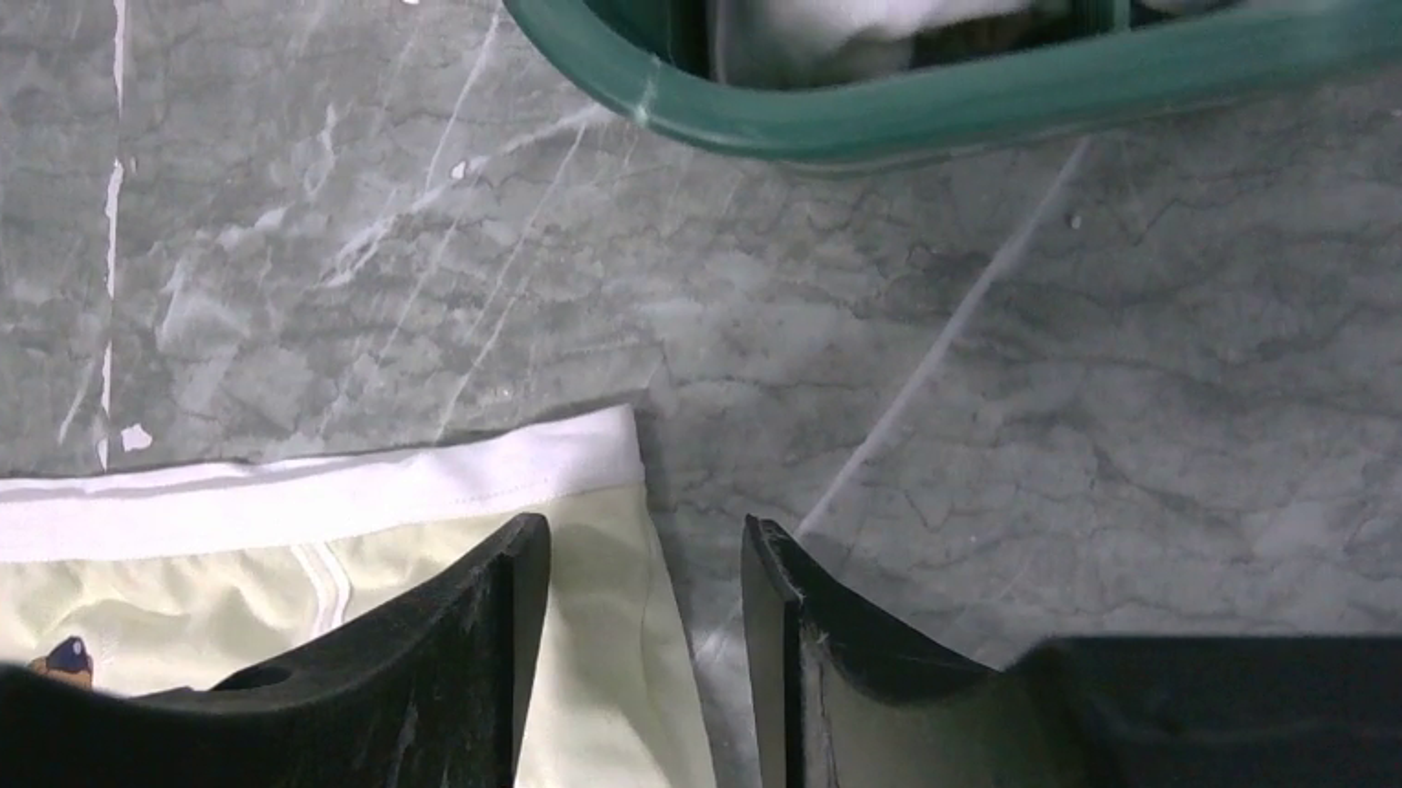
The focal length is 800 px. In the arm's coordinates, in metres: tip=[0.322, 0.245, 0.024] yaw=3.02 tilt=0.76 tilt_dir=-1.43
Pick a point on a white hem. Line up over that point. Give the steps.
White hem: at (200, 508)
Where the gripper would land: (666, 517)
Gap right in the picture ≈ -0.113 m
Gap up in the picture ≈ -0.004 m
Picture right, in the arm's axes = (cos(yaw), sin(yaw)) = (cos(3.02), sin(3.02)) = (-0.993, 0.121)
Picture up, in the arm's axes = (-sin(yaw), cos(yaw)) = (-0.121, -0.993)
Move = gap right · picture right + gap up · picture up = -0.113 · (-0.993, 0.121) + (-0.004) · (-0.121, -0.993) = (0.113, -0.010) m
Target = tip + move = (0.322, 0.245) + (0.113, -0.010) = (0.435, 0.235) m
Length of the move = √(0.113² + (-0.010)²) = 0.113 m
Lined up already (within 0.02 m)? 0.113 ≥ 0.02, so no
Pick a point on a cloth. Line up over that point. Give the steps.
Cloth: at (134, 581)
Where the gripper would land: (666, 517)
Gap right in the picture ≈ -0.136 m
Gap up in the picture ≈ -0.024 m
Picture right, in the arm's axes = (cos(yaw), sin(yaw)) = (cos(3.02), sin(3.02)) = (-0.993, 0.121)
Picture up, in the arm's axes = (-sin(yaw), cos(yaw)) = (-0.121, -0.993)
Move = gap right · picture right + gap up · picture up = -0.136 · (-0.993, 0.121) + (-0.024) · (-0.121, -0.993) = (0.138, 0.007) m
Target = tip + move = (0.322, 0.245) + (0.138, 0.007) = (0.460, 0.252) m
Length of the move = √(0.138² + 0.007²) = 0.138 m
Lined up already (within 0.02 m)? 0.138 ≥ 0.02, so no
